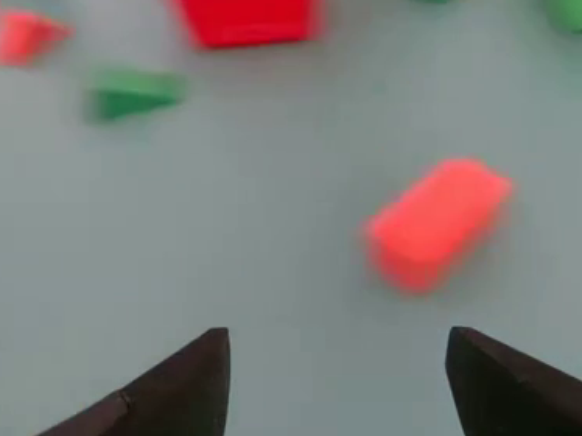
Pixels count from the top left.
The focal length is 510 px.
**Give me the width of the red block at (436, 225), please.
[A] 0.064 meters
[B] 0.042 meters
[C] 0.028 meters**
[B]

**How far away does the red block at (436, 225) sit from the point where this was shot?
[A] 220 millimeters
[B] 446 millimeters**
[A]

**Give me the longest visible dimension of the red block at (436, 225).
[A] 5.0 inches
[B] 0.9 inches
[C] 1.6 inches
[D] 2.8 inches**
[D]

